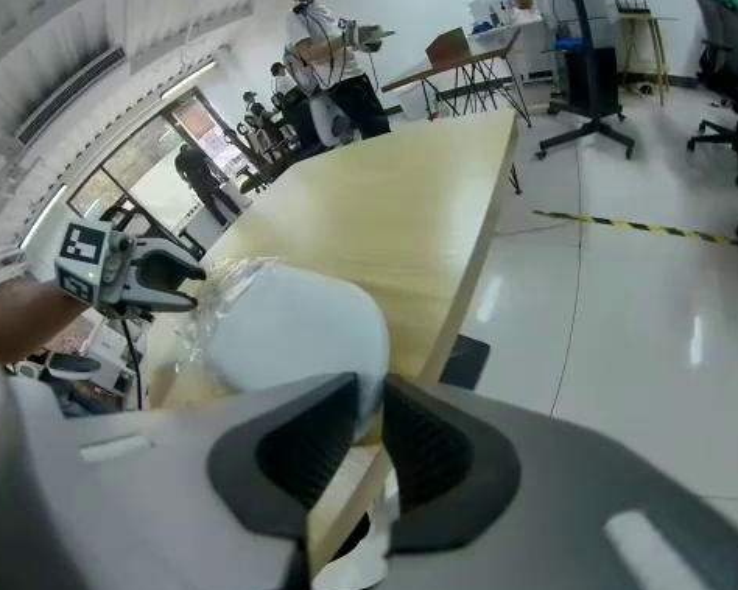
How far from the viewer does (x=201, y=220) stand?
311.6cm

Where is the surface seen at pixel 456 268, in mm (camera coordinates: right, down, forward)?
(61, -17, 155)

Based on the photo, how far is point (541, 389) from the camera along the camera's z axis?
0.638 meters

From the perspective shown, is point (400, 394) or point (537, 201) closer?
point (400, 394)

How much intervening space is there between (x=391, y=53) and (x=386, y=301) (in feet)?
11.812

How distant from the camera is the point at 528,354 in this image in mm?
712

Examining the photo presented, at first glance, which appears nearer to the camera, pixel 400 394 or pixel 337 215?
pixel 400 394

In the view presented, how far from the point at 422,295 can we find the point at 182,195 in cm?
554.1

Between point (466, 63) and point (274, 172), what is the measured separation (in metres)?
2.487

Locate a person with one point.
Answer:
[321,42]

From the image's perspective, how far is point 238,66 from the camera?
9.526 feet

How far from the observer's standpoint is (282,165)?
246.2 cm

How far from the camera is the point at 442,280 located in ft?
0.511

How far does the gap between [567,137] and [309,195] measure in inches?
62.30

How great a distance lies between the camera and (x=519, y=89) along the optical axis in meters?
1.112

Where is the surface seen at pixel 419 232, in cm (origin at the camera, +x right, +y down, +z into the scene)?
(4.4, -5.3, 19.4)

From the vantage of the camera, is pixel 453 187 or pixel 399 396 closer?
pixel 399 396

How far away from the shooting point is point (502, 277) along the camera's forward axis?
2.963 ft
